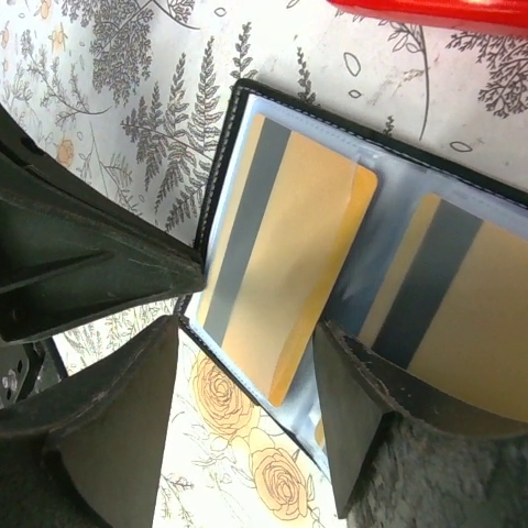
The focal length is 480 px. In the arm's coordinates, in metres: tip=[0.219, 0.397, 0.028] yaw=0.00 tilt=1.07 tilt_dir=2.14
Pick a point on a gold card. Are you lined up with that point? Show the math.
Gold card: at (299, 198)
Going straight down, the gripper lands at: (275, 322)
Error right in the image ≈ 0.011 m
Error up in the image ≈ 0.040 m
Image right, in the arm's axes = (cos(yaw), sin(yaw)) = (cos(0.00), sin(0.00)) = (1.000, 0.000)
Image up, in the arm's axes = (-sin(yaw), cos(yaw)) = (0.000, 1.000)
Move = error right × image right + error up × image up = 0.011 × (1.000, 0.000) + 0.040 × (0.000, 1.000) = (0.011, 0.040) m
Target = tip + move = (0.219, 0.397) + (0.011, 0.040) = (0.230, 0.437) m
Distance to move = √(0.011² + 0.040²) = 0.041 m
Lined up (within 0.02 m)? 0.041 ≥ 0.02, so no
